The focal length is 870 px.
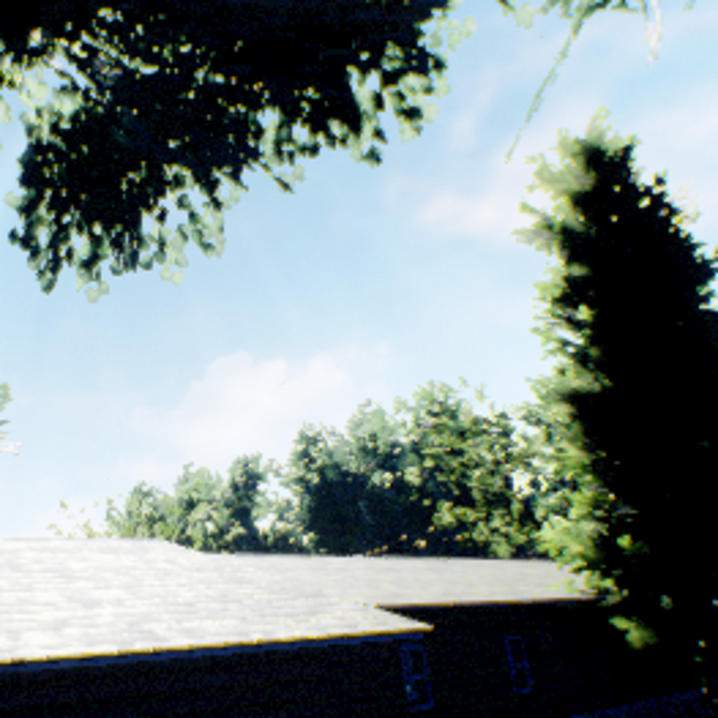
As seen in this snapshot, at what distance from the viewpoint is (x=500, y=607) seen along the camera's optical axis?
26.8 m

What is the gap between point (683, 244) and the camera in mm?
32592

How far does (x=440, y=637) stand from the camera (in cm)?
2399

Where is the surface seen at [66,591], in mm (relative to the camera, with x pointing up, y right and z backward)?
(-2934, -3676, -10272)

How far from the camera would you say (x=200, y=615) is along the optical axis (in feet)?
32.2

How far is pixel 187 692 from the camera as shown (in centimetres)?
964

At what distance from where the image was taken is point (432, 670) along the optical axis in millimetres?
23245

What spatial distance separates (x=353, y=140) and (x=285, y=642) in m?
6.09

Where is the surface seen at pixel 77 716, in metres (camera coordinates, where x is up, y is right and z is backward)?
(-3.85, -3.00, -8.67)

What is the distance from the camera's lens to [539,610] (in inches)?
1119

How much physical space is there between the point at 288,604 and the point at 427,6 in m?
7.72

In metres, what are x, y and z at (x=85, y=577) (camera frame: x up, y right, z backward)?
(-3.01, -3.75, -11.28)

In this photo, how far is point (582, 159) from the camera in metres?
33.9

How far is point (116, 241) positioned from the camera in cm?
990
